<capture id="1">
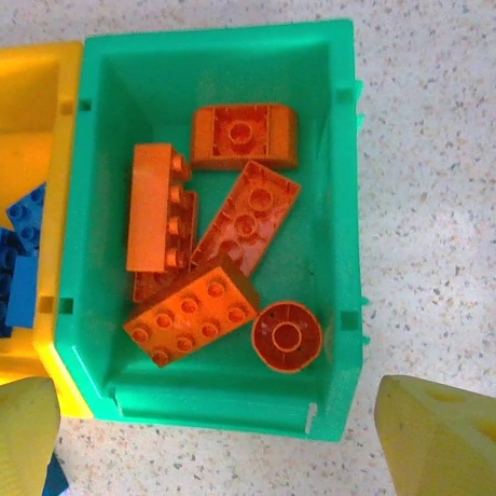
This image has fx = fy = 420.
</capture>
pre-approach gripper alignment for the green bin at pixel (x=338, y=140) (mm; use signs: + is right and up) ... [49, 34]
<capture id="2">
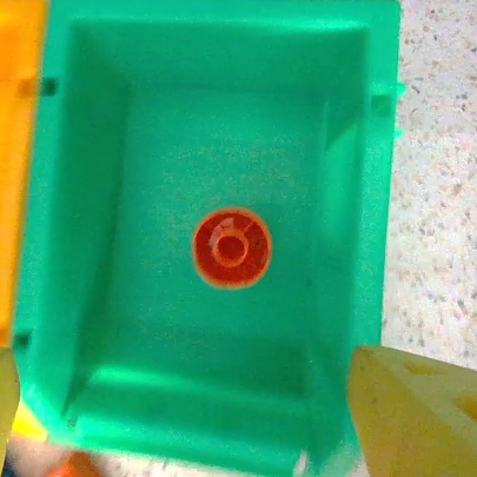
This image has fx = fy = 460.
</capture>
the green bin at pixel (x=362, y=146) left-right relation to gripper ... right
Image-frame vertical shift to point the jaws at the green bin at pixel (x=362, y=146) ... up
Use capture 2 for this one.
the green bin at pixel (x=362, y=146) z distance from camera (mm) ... 148
